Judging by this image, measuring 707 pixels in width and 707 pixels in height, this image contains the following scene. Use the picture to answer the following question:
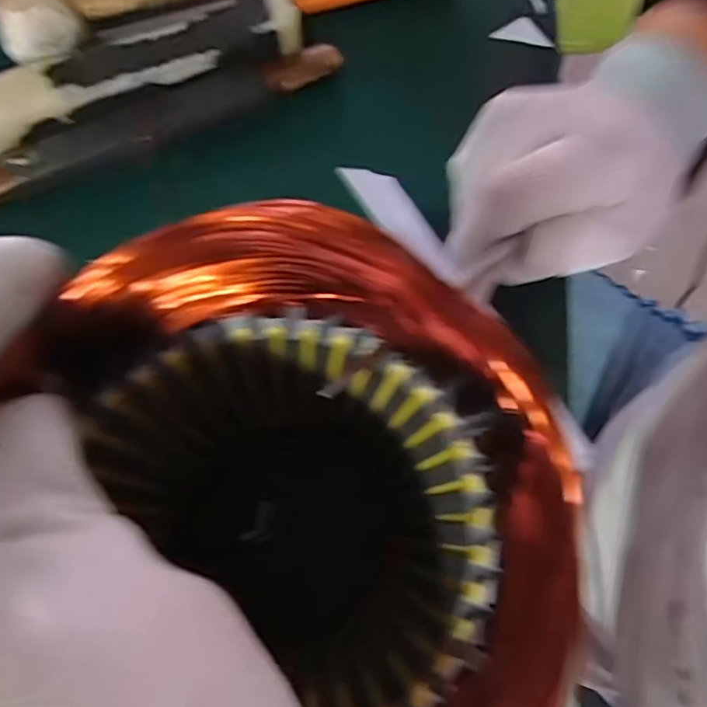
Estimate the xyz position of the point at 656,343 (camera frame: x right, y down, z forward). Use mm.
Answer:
(295, -7, 473)

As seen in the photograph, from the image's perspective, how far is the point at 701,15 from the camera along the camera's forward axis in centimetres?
21.3

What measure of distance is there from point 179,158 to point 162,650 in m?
0.299

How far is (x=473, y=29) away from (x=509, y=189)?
0.242 meters

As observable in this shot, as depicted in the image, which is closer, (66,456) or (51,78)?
(66,456)

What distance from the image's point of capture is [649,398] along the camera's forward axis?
405mm

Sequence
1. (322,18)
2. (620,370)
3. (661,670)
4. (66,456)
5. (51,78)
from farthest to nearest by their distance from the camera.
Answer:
1. (620,370)
2. (322,18)
3. (51,78)
4. (661,670)
5. (66,456)

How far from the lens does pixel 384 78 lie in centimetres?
33.1

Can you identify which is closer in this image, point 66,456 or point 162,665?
point 162,665

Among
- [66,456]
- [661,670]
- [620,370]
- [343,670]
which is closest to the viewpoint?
[66,456]

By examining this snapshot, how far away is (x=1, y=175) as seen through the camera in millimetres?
296

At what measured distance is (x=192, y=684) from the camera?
0.222 feet

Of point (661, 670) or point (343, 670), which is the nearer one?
point (343, 670)

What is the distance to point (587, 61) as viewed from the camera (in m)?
0.819

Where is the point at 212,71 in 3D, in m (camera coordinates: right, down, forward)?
(-0.081, -0.162, 0.311)

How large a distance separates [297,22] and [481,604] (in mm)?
328

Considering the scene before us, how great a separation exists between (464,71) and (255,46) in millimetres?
134

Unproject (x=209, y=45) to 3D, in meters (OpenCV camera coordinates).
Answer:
(-0.081, -0.174, 0.307)

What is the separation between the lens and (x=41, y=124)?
304 millimetres

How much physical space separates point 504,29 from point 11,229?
13.22 inches

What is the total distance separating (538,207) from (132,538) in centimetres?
15.8

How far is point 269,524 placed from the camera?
0.249m

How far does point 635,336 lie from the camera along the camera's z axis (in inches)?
18.87
